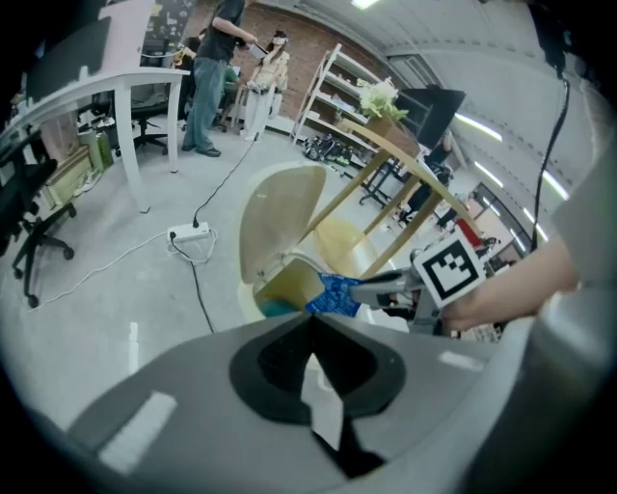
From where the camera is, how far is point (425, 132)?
106.8 cm

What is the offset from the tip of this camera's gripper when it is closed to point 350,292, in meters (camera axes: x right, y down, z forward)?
(0.061, 0.037, 0.125)

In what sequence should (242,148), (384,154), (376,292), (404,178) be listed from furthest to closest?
(404,178) > (242,148) > (384,154) > (376,292)

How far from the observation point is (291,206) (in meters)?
0.217

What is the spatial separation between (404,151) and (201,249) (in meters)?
1.010

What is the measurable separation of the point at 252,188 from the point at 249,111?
2374 mm

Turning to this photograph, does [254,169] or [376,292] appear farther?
[254,169]

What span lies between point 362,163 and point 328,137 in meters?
1.162

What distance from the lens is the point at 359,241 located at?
29.59 inches

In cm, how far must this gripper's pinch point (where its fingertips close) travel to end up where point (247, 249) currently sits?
12.8

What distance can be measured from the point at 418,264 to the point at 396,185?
3081 mm

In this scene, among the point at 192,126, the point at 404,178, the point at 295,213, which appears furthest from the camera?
the point at 404,178

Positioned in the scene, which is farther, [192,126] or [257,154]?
[257,154]

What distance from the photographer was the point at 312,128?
8.781 ft

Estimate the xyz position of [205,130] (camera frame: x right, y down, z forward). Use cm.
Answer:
(-101.8, -107.2, 103.9)

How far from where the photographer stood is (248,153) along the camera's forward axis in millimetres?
1516

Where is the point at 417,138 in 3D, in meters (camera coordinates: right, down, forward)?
(1.183, -1.112, 1.175)

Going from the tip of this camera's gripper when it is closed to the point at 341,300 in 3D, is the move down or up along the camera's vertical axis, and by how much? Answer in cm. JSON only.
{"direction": "down", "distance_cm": 5.5}

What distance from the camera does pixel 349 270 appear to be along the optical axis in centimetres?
58.4

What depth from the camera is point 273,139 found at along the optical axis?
7.460ft

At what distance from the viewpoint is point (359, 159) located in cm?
319.1

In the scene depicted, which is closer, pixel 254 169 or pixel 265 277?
pixel 265 277

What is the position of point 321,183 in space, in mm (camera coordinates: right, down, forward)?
(21, -99, 245)

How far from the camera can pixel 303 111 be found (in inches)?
95.24

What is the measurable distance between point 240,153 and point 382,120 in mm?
1589

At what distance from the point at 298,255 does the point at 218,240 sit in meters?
0.575

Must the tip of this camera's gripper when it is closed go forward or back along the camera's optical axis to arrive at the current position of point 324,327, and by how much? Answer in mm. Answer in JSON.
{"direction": "back", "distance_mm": 19}
